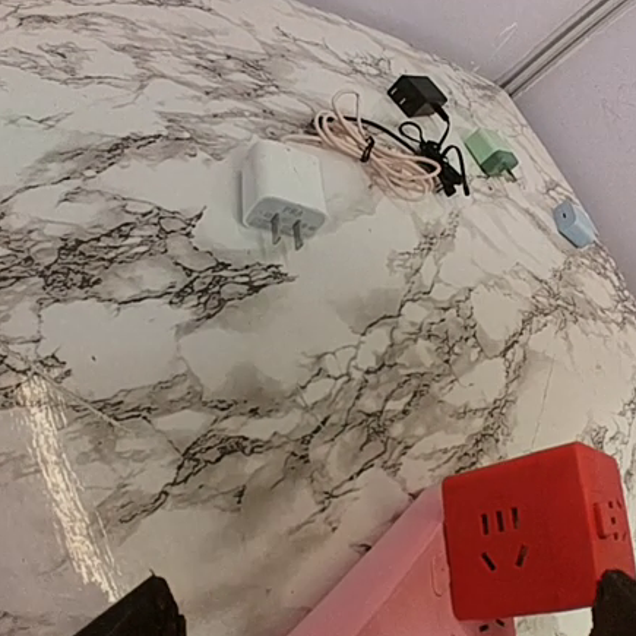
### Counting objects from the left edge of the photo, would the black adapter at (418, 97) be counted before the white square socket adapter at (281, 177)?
no

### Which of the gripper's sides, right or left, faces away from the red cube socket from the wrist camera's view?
left

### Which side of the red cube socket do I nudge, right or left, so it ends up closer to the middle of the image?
right

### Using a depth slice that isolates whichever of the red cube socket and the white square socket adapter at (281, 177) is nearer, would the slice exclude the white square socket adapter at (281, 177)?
yes

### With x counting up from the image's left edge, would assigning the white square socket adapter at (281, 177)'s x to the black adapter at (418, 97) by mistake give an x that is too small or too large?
too small

